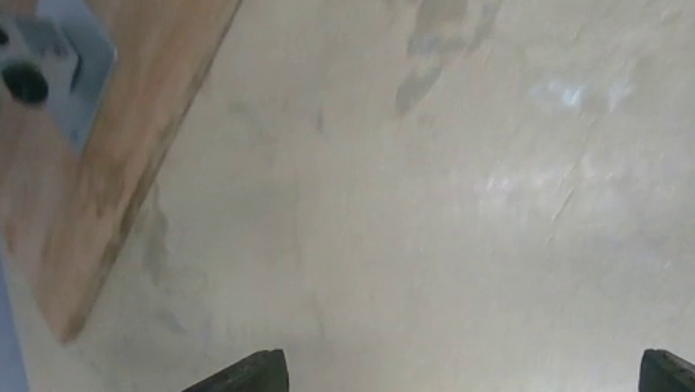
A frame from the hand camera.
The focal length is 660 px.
Question: Estimate the distance that separates the spot at pixel [348, 113] and the spot at pixel [471, 180]. In inches, please. Just the number.
Answer: 3.3

Question: What's the distance from my viewpoint to the spot at pixel [348, 113]? In inches, please. Just the number.
Answer: 13.6

Question: How much distance separates the camera from the spot at pixel [674, 104]? In inches, please. Just the number.
Answer: 8.9

